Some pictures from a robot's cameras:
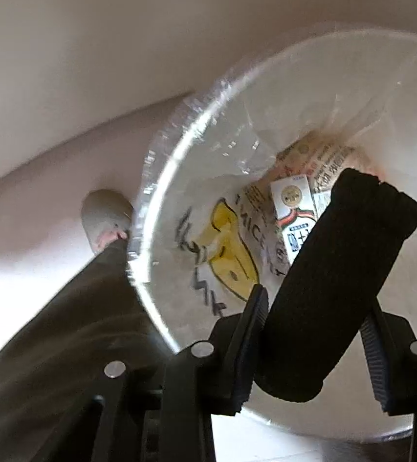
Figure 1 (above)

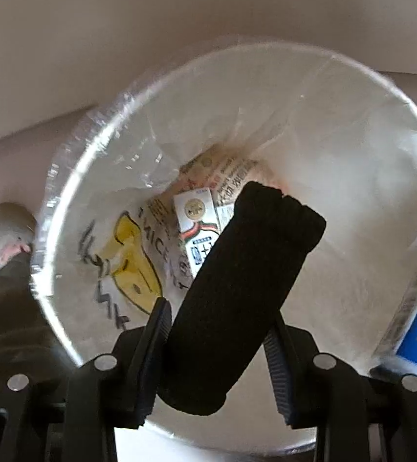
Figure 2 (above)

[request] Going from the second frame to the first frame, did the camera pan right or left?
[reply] left
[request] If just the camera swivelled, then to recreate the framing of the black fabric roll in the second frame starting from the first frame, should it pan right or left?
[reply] right
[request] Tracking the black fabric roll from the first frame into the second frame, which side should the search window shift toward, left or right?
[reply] left
